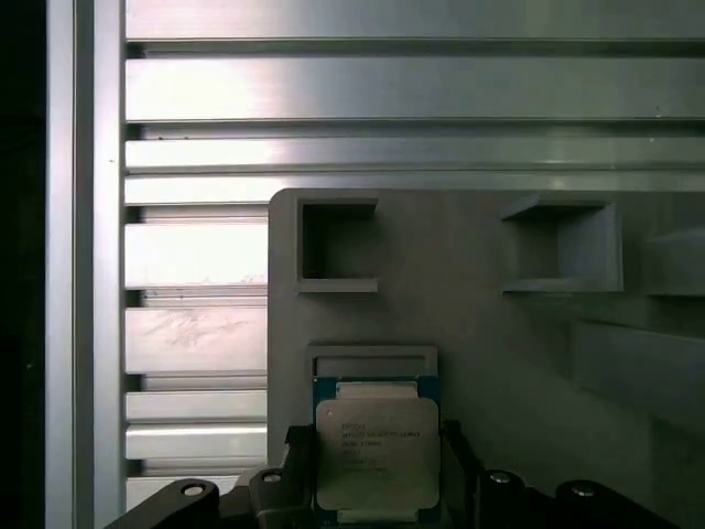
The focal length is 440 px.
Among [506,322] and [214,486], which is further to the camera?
[506,322]

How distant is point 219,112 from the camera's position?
0.687ft

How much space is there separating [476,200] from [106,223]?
0.576 feet

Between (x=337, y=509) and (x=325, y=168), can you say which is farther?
(x=325, y=168)

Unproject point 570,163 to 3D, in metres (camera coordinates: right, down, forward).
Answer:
(0.108, -0.052, 0.213)

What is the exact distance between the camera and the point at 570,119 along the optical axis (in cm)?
21.3

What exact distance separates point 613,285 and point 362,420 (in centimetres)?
10.6

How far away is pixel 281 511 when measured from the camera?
9.4 centimetres

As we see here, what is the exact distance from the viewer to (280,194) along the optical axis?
202 millimetres

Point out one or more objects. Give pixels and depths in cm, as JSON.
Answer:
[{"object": "cpu", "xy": [377, 452], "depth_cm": 14.8}, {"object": "grey holder", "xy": [485, 341], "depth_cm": 20.2}]

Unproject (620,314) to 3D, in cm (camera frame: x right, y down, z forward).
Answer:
(12.7, 2.1, 20.4)

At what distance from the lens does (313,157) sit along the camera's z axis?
8.29 inches

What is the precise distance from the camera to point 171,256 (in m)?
0.208

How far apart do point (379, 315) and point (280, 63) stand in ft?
0.427

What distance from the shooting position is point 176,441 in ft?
0.674

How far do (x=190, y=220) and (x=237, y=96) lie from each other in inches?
2.53

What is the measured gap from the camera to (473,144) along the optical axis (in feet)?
0.696

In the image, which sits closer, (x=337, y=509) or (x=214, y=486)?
(x=214, y=486)
